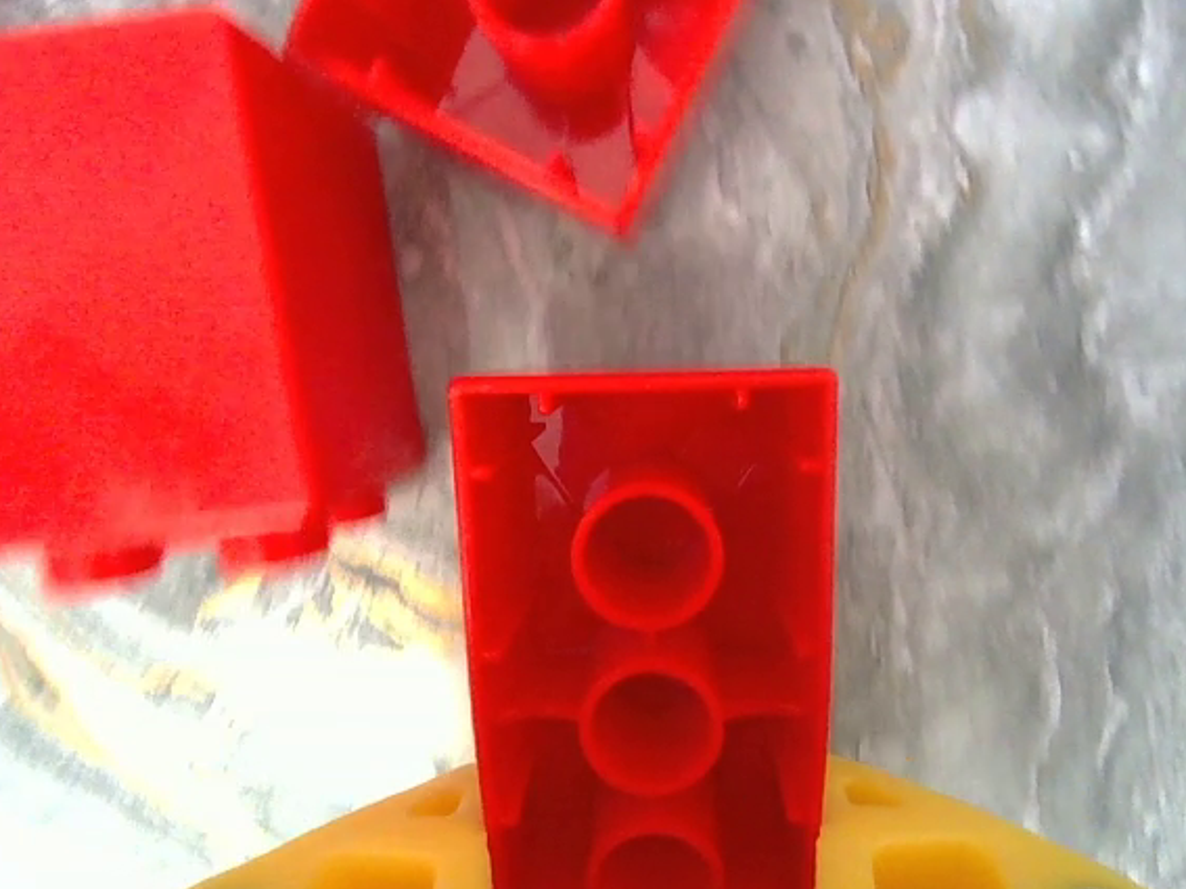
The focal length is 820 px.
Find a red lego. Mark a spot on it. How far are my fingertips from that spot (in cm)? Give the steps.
Where the fingertips would meet: pixel (650, 803), depth ≈ 9.3 cm
Red lego: pixel (645, 515), depth ≈ 7.3 cm
Forward = object depth − fingertip depth = 7.3 − 9.3 = -2.0 cm
Right of the fingertips ≈ -0.1 cm
Down from the fingertips ≈ -3.4 cm
Distance = √(forward² + right² + down²) = √((-2.0)² + (-0.1)² + (-3.4)²) = 3.9 cm
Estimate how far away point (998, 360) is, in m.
0.091
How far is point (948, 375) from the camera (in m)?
0.092
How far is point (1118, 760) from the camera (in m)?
0.100
